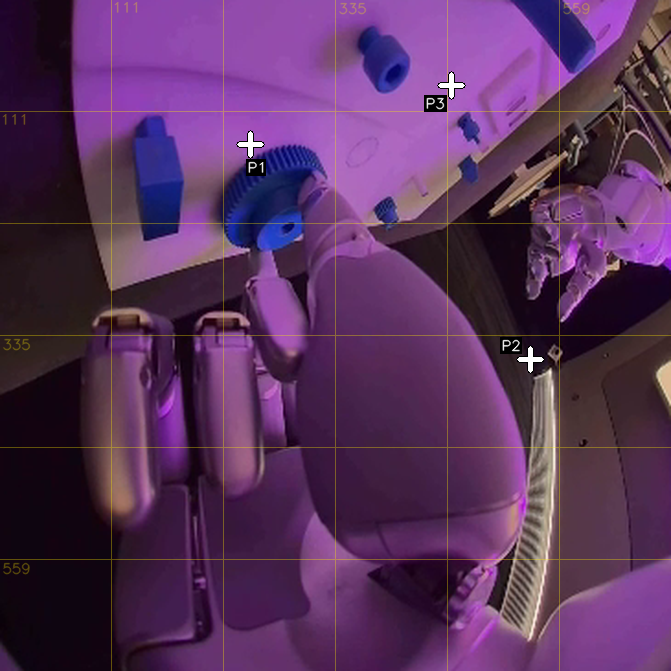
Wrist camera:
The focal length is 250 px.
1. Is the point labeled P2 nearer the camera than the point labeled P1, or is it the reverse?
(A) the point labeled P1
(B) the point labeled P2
(A)
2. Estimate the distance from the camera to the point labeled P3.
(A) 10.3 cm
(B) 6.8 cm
(A)
